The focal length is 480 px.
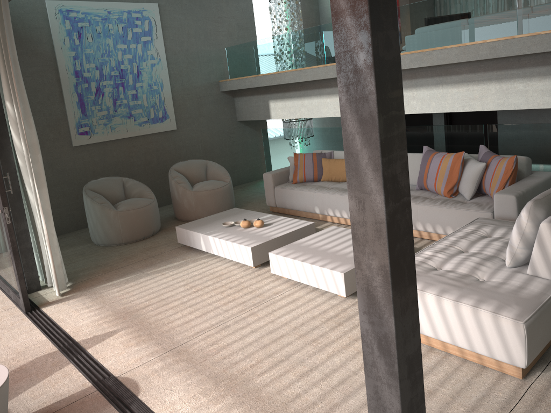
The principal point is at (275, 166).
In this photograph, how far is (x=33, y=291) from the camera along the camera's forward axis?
15.6 ft

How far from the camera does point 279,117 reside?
26.2 ft

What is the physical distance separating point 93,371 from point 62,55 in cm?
494

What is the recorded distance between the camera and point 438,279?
3.05 metres

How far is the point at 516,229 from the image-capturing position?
307 cm

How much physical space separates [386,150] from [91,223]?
5569mm

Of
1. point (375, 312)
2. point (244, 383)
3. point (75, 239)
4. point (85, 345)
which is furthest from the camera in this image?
point (75, 239)

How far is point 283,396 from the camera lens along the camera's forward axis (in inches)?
107

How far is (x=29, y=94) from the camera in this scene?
6509mm

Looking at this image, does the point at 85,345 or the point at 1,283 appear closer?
the point at 85,345

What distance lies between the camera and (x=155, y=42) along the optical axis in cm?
767

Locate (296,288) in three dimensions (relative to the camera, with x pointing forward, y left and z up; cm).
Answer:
(414, -18, -106)

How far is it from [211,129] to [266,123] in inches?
50.7

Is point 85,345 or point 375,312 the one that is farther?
point 85,345

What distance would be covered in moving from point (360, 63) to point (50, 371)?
10.6ft

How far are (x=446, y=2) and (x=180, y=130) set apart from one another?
4.64 metres

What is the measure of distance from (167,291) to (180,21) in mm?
5107

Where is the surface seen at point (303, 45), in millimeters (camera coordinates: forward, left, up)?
(7150, -425, 1823)

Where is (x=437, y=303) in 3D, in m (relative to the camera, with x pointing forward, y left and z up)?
(2.87, -0.98, -0.82)

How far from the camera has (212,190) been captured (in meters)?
6.72

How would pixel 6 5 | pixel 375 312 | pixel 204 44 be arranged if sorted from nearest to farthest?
pixel 375 312 < pixel 6 5 < pixel 204 44

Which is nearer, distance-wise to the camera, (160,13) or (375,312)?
(375,312)

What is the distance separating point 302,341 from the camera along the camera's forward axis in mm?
3278
